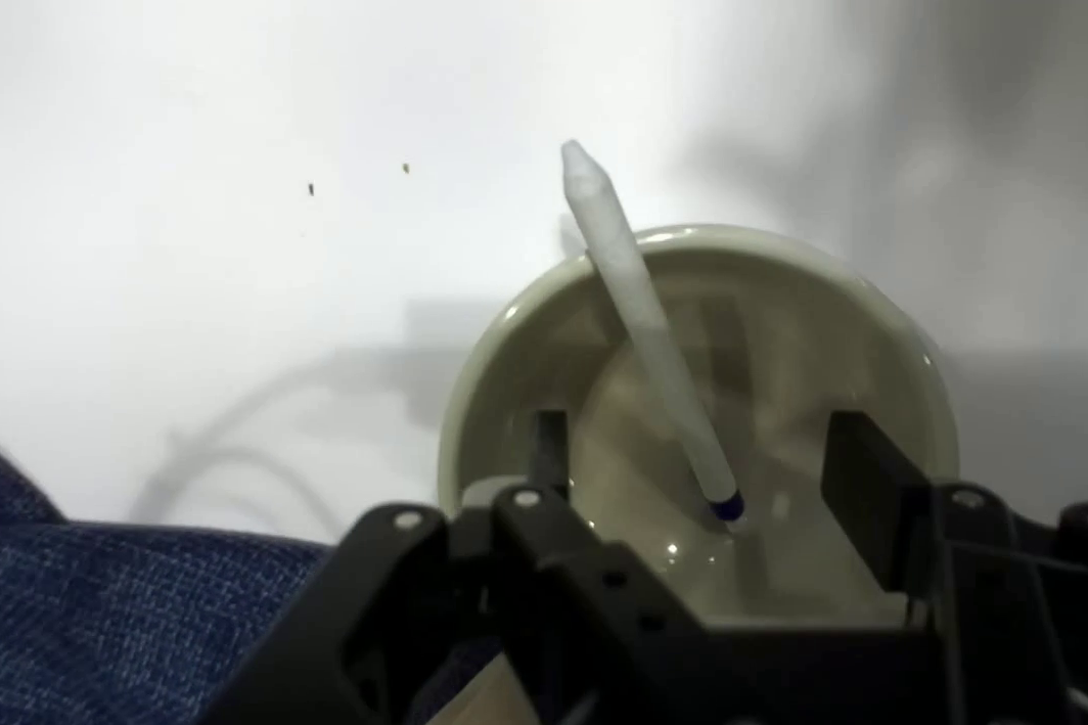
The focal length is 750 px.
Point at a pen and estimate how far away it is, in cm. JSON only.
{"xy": [650, 323], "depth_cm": 18.8}
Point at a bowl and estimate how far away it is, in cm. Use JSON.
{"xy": [797, 326], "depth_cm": 21.9}
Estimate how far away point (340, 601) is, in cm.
9.7
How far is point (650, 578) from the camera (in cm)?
9.6
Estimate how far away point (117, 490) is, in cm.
26.1
